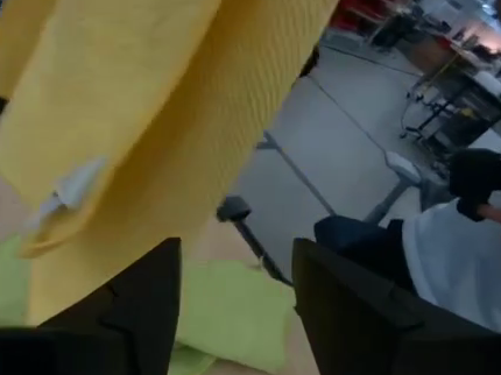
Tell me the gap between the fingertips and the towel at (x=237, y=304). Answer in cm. 25.4cm
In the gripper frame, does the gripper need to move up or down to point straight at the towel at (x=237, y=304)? down
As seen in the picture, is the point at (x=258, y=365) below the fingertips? yes
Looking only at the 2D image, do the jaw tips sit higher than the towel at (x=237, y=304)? yes
